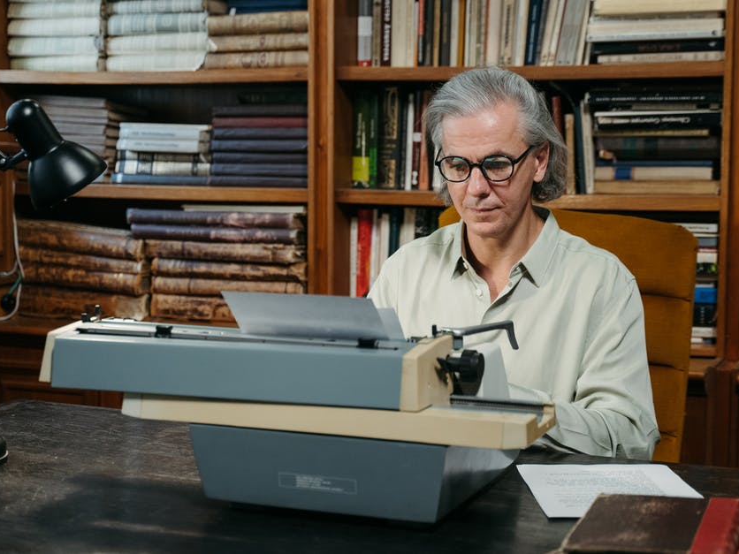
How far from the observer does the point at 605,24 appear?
2.57 meters

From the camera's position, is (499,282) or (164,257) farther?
(164,257)

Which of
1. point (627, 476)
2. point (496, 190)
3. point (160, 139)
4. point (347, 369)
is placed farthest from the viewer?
point (160, 139)

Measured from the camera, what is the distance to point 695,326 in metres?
2.59

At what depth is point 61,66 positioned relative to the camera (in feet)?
9.88

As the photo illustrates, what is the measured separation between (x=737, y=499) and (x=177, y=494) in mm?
644

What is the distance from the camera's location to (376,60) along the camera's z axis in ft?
9.16

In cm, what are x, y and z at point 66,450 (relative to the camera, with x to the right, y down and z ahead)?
(-43, 24, 150)

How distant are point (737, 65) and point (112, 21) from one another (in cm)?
164

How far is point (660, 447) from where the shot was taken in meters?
1.94

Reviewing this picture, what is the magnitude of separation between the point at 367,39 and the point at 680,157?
0.85 meters

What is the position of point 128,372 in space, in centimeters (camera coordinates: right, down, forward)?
(-27, 11, 120)

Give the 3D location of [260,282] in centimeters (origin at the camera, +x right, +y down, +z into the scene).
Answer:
(-30, 1, 289)

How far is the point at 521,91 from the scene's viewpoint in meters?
1.85

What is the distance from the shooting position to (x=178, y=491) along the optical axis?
4.31 ft

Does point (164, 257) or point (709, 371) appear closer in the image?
point (709, 371)

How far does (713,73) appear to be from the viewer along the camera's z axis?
250cm

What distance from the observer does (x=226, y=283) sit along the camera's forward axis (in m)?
2.93

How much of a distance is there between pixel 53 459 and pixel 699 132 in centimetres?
173

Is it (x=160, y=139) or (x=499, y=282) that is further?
(x=160, y=139)

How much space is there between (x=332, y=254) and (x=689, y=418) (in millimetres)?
970

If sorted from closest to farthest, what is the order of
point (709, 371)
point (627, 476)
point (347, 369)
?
point (347, 369) → point (627, 476) → point (709, 371)

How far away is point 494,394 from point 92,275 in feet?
6.33
